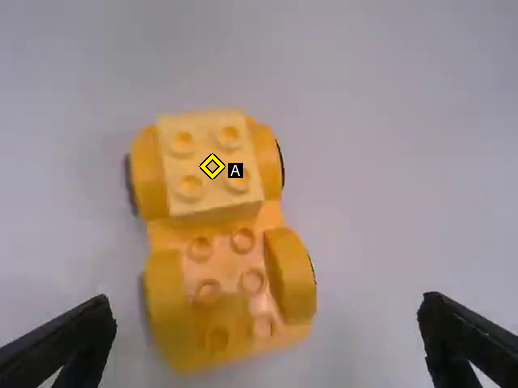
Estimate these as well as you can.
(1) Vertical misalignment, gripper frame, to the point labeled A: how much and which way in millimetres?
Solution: Up: 35 mm
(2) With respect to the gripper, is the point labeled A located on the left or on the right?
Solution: Left
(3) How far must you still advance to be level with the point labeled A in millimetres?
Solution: Approximately 30 mm
